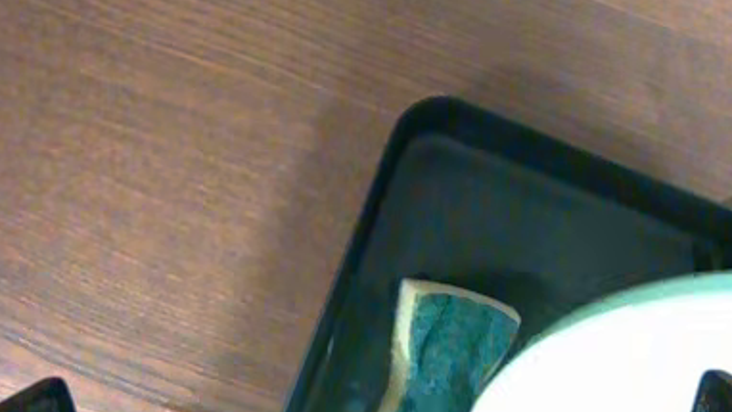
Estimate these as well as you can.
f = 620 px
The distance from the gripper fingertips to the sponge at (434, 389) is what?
The fingertips are 0.190 m from the sponge at (434, 389).
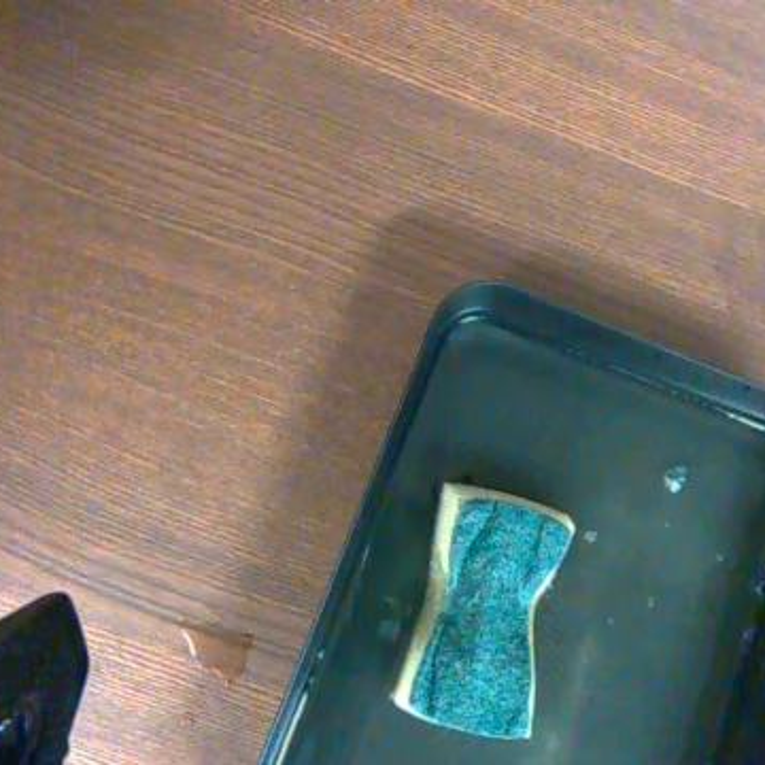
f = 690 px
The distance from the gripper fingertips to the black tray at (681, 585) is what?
The fingertips are 0.248 m from the black tray at (681, 585).
